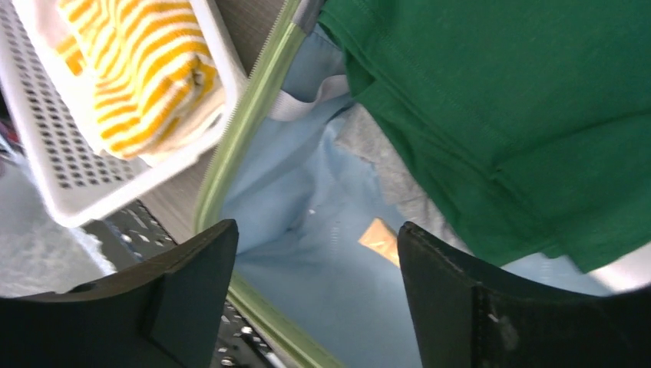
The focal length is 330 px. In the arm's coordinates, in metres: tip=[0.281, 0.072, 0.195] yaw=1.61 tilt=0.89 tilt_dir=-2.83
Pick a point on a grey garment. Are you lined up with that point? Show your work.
Grey garment: pixel (388, 169)
Where the gripper would land if lowered vertically: (376, 202)
Error right in the image ~ 0.016 m
Error up in the image ~ 0.029 m
Image right, in the arm's axes = (cos(yaw), sin(yaw)) = (cos(1.61), sin(1.61)) = (-0.039, 0.999)
Image up, in the arm's axes = (-sin(yaw), cos(yaw)) = (-0.999, -0.039)
Move = error right * image right + error up * image up = 0.016 * (-0.039, 0.999) + 0.029 * (-0.999, -0.039) = (-0.030, 0.015) m
Goal = tip + move = (0.281, 0.072) + (-0.030, 0.015) = (0.251, 0.087) m
Distance to move = sqrt((-0.030)**2 + 0.015**2) = 0.034 m
Lined up (within 0.02 m)? 0.034 >= 0.02, so no
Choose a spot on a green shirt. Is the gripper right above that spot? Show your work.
Green shirt: pixel (499, 115)
Where the gripper would land if lowered vertically: (376, 202)
Error right in the image ~ 0.092 m
Error up in the image ~ 0.062 m
Image right, in the arm's axes = (cos(yaw), sin(yaw)) = (cos(1.61), sin(1.61)) = (-0.039, 0.999)
Image up, in the arm's axes = (-sin(yaw), cos(yaw)) = (-0.999, -0.039)
Move = error right * image right + error up * image up = 0.092 * (-0.039, 0.999) + 0.062 * (-0.999, -0.039) = (-0.066, 0.089) m
Goal = tip + move = (0.281, 0.072) + (-0.066, 0.089) = (0.215, 0.161) m
Distance to move = sqrt((-0.066)**2 + 0.089**2) = 0.111 m
Lined up (within 0.02 m)? 0.111 >= 0.02, so no
